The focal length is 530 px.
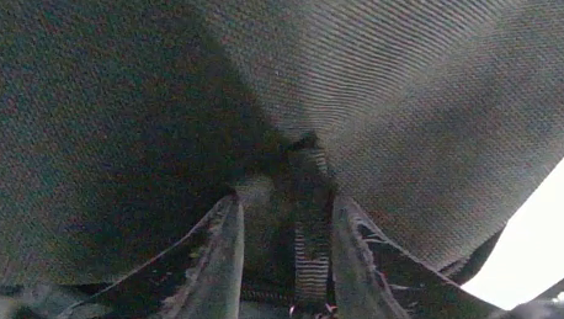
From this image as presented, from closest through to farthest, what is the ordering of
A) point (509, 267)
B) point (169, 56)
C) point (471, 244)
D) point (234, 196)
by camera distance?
point (169, 56)
point (234, 196)
point (471, 244)
point (509, 267)

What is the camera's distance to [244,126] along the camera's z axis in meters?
0.121

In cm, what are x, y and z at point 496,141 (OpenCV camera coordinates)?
(6.1, -0.5, 14.8)

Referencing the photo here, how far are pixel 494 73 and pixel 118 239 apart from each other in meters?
0.105

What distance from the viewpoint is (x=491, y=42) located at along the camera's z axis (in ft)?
0.418

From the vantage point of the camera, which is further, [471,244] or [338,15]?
[471,244]

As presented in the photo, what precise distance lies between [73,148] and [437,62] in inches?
3.39

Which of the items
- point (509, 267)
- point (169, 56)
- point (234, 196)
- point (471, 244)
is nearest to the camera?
point (169, 56)

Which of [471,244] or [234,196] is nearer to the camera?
[234,196]

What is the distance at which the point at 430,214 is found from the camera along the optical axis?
6.14 inches

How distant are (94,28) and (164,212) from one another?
2.07 inches

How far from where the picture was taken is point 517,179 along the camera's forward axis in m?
0.155

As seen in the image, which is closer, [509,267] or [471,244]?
[471,244]

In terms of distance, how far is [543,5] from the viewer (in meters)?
0.123

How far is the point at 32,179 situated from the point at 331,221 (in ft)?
0.230

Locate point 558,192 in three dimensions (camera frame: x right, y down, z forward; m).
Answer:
(0.127, 0.015, 0.240)

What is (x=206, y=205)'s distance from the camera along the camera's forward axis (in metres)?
0.137

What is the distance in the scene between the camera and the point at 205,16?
10.1cm

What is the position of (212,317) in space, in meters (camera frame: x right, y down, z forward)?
(-0.011, 0.025, 0.083)

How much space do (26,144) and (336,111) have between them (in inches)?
2.70

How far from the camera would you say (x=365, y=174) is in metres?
0.143

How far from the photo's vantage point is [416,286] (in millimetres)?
85
